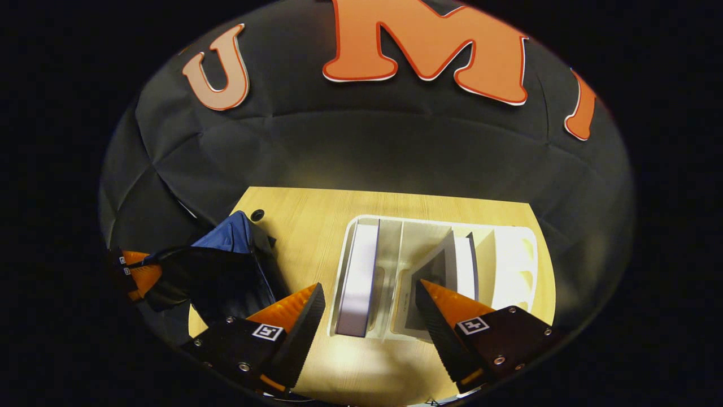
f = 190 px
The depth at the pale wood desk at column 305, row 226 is four hundred eighty-two millimetres.
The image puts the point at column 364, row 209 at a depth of five hundred twelve millimetres.
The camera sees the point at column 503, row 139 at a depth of two hundred eighty-three millimetres.
